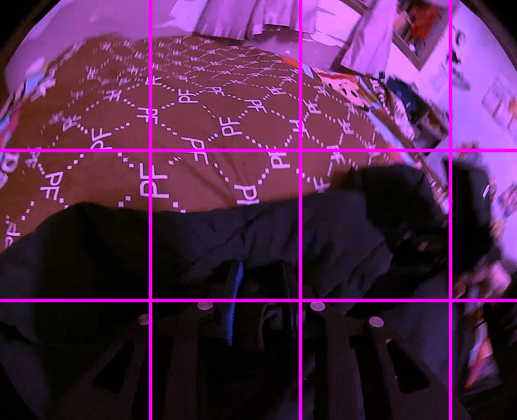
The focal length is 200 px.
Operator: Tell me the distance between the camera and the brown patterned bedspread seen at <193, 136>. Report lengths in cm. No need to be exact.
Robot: approx. 19 cm
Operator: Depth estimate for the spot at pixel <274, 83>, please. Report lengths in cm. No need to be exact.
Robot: approx. 31 cm
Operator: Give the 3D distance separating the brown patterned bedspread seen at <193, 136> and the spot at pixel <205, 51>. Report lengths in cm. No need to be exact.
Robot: approx. 48 cm
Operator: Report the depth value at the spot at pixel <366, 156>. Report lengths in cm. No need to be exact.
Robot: approx. 29 cm
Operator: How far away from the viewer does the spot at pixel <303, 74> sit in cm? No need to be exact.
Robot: approx. 35 cm
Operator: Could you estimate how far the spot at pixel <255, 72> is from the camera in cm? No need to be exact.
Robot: approx. 35 cm
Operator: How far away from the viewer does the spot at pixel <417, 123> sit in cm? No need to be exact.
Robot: approx. 91 cm
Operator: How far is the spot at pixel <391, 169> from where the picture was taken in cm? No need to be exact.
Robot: approx. 23 cm
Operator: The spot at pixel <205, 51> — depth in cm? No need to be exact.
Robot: approx. 42 cm
